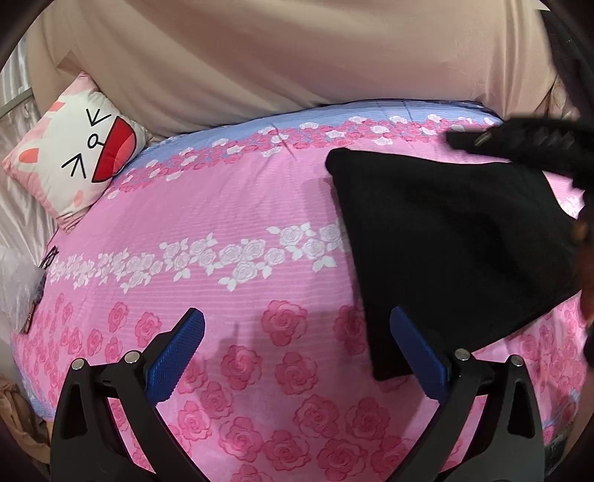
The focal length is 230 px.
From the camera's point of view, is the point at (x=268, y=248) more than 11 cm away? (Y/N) Y
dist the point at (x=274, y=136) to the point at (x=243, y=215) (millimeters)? 232 mm
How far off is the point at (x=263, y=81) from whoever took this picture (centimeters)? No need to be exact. 40 cm
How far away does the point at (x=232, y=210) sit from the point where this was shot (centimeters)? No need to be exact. 27 cm
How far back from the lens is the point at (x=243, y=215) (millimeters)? 263 mm
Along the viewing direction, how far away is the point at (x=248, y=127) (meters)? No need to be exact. 0.47 m
